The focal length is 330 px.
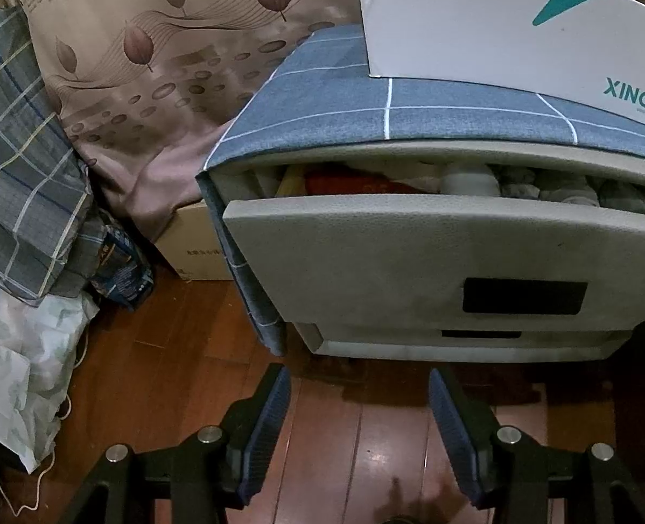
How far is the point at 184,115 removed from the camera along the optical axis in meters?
0.570

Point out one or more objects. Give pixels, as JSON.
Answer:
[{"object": "leaf-patterned curtain", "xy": [149, 18]}]

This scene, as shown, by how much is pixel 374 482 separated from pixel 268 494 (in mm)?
175

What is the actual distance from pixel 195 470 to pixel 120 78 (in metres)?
0.669

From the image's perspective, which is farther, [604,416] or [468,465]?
[604,416]

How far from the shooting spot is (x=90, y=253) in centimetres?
57.9

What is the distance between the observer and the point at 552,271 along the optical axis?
187mm

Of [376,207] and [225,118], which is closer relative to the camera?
[376,207]

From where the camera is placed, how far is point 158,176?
0.579m

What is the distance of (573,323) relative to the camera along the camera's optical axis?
0.230 m

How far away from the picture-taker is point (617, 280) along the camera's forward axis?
17.4cm

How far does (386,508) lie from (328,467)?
11.5 cm

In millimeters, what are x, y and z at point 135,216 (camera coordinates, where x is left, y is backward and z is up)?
(379, -591, 96)

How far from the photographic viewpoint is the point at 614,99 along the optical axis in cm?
16.6

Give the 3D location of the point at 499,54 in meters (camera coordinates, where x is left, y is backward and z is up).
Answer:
(-0.129, -0.191, 0.164)

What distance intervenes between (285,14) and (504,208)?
0.470 metres

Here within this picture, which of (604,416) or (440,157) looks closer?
(440,157)

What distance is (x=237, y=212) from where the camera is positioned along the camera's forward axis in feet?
0.691
